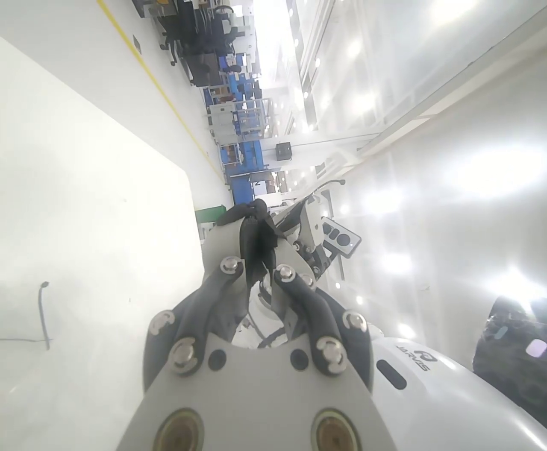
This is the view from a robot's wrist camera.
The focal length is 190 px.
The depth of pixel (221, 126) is 189 inches.
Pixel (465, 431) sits 11 inches from the camera.
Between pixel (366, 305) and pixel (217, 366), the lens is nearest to pixel (217, 366).
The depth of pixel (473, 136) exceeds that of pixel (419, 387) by 111 inches.
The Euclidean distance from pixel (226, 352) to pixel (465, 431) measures 18 inches.
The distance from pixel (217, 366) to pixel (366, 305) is 262 inches.
